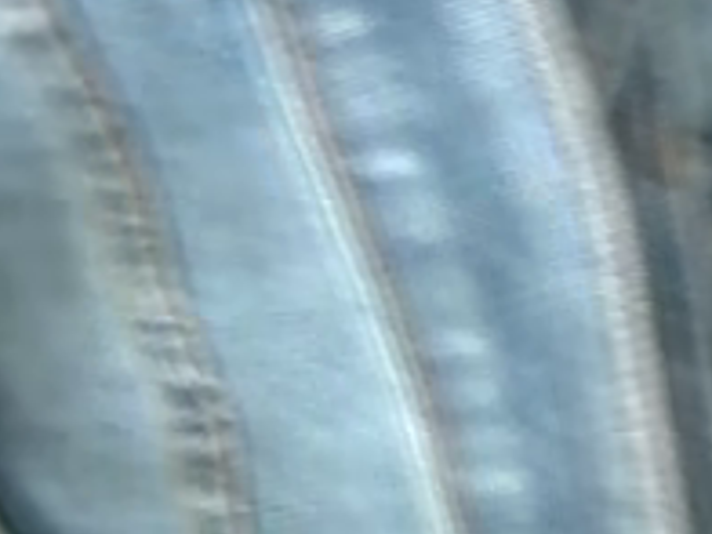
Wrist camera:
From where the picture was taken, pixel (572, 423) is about 18.9 cm away.
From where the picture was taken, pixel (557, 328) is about 18.7 cm away.
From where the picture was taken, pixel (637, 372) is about 18.3 cm away.
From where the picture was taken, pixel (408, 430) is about 20.4 cm away.
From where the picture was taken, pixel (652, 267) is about 18.7 cm away.
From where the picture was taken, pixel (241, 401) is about 21.5 cm away.
